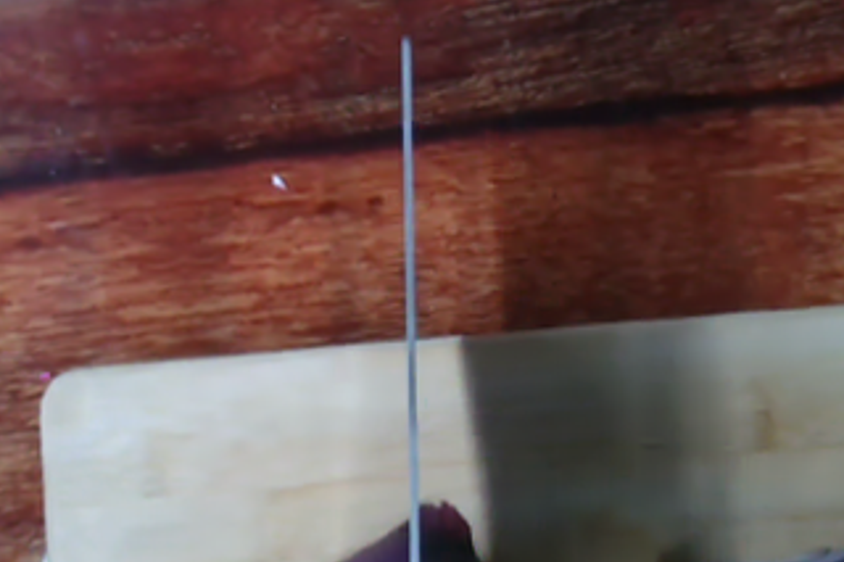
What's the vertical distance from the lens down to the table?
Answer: 35.5 centimeters
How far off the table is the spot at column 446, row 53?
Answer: 0.0 centimeters
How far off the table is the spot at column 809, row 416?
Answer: 1.7 centimeters
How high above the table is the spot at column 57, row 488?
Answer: 1.5 centimeters
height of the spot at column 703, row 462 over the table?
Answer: 1.7 centimeters
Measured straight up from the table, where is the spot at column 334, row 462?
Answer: 1.7 centimeters
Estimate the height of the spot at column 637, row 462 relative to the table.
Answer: 1.6 centimeters
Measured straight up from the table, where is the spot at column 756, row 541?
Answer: 1.7 centimeters
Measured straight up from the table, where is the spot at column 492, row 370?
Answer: 1.6 centimeters
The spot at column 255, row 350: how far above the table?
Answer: 0.0 centimeters
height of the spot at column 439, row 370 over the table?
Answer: 1.6 centimeters
